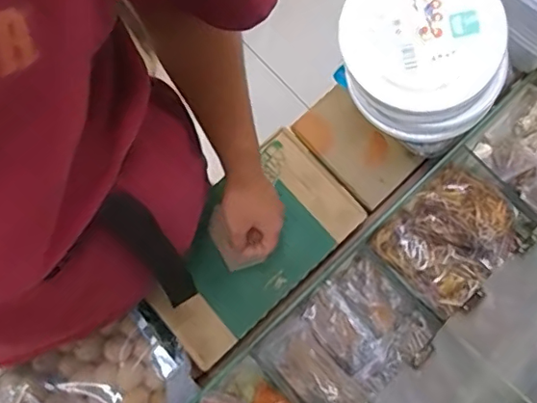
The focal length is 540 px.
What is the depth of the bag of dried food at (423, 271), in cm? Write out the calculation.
Edges: (384, 224), (473, 301)
Physical size ≈ 17.0 cm
Size in pixels = sqrt((473 - 384)^2 + (301 - 224)^2) = 118 px
Distance from the camera = focal length * physical size / size in pixels = 540 * 17.0 / 118 = 77.8 cm
